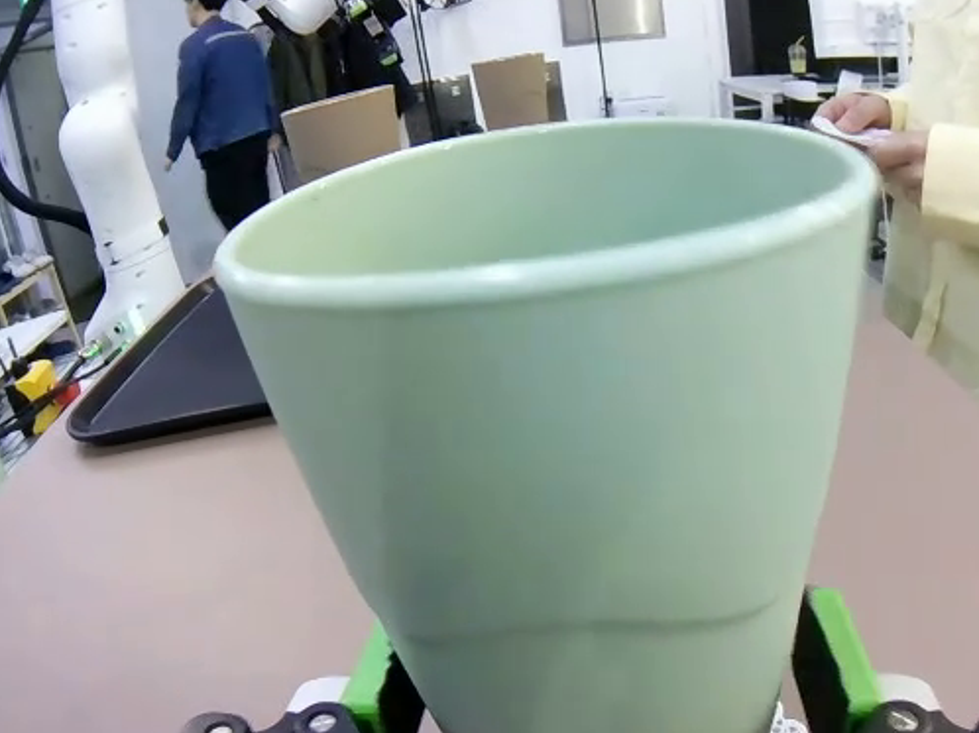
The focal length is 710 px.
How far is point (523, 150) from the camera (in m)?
0.112
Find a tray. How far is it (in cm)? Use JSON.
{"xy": [185, 378], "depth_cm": 45.7}
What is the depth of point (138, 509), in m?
0.321
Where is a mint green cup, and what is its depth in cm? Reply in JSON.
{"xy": [551, 352], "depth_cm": 5.6}
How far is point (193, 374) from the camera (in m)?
0.464
